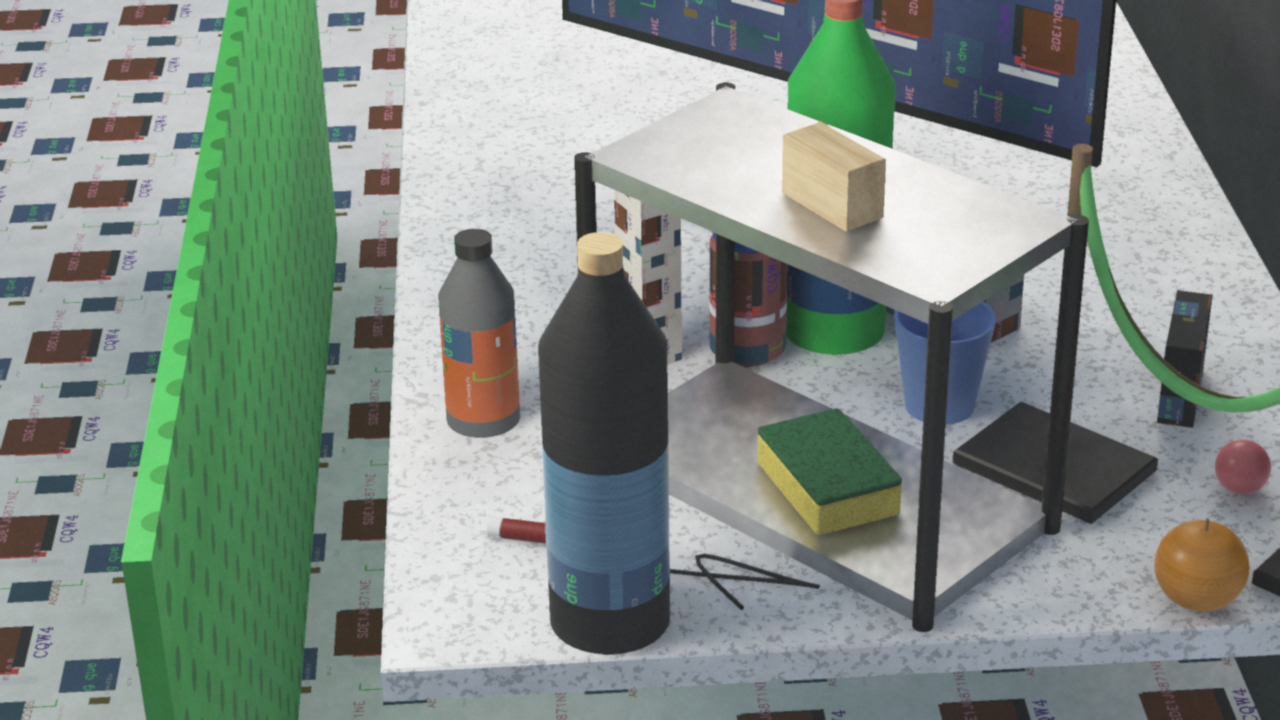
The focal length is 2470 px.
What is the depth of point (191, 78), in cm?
400.5
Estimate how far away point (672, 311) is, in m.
2.067
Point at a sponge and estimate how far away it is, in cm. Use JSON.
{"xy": [829, 471], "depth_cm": 186.4}
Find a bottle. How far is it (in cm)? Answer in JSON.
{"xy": [478, 341], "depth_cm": 195.3}
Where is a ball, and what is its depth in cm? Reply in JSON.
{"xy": [1243, 467], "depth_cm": 189.2}
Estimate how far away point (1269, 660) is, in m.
2.579
